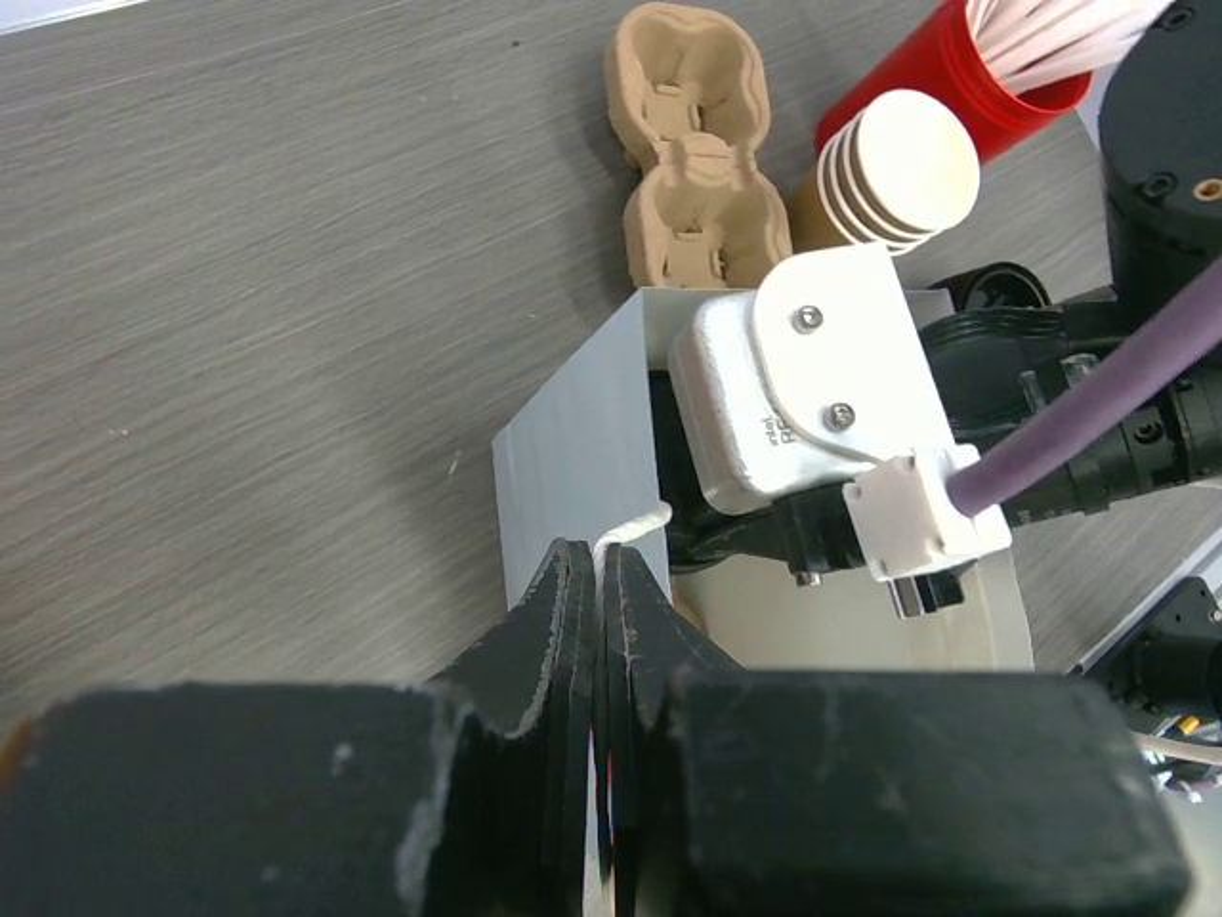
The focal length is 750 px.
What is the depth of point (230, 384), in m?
0.42
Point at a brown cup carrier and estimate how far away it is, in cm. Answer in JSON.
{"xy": [707, 224], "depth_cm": 51.0}
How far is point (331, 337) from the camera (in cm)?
44.5
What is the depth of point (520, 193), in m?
0.50
